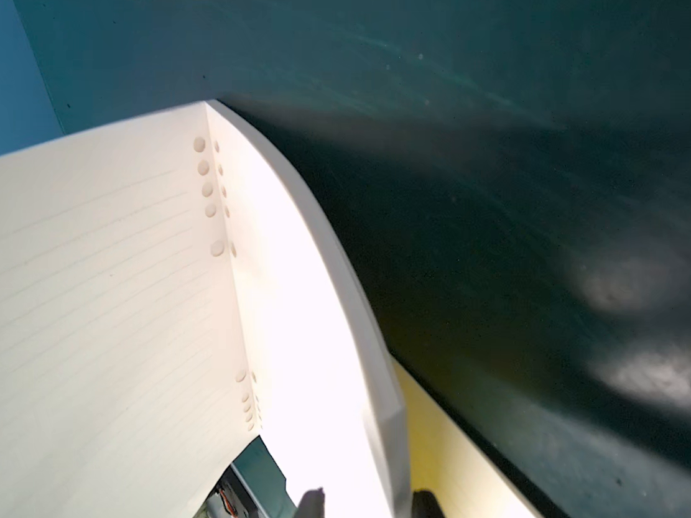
Could you estimate how far pixel (472, 508) is from the camera (centimetres)? A rough figure will do. Number only.
12
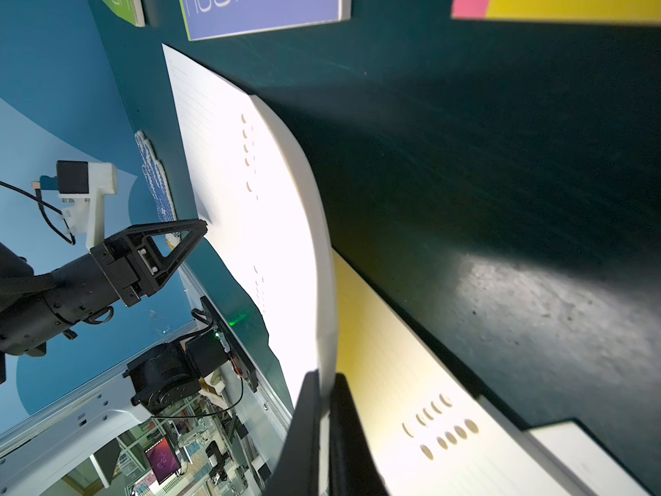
Could you estimate how far pixel (595, 382) is from the camera (centimetres)? A rough figure will do. Number only.
9
